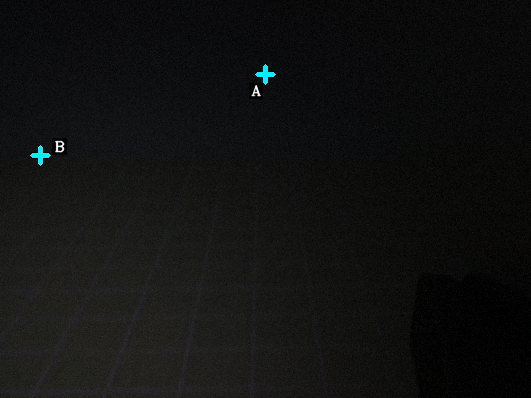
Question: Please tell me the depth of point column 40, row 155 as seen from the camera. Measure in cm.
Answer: approx. 78.2cm

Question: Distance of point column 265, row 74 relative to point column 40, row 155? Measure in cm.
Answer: approx. 37.1cm

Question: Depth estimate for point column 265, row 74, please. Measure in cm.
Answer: approx. 71.8cm

